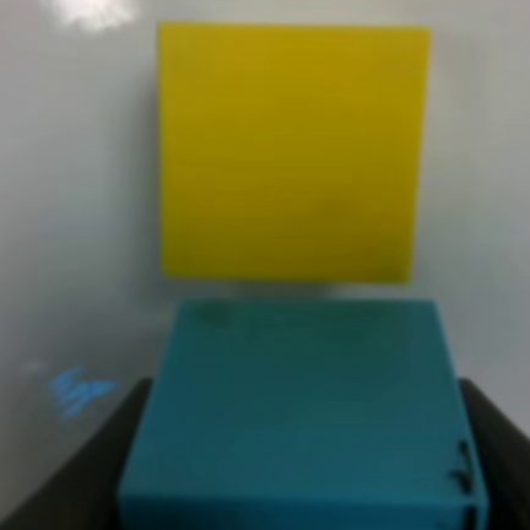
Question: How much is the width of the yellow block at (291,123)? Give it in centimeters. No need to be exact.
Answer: 4 centimeters

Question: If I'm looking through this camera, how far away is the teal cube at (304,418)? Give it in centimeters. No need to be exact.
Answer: 9 centimeters

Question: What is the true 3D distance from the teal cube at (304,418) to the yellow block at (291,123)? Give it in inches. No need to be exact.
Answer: 2 inches

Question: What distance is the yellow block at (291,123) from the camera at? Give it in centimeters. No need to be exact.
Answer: 11 centimeters

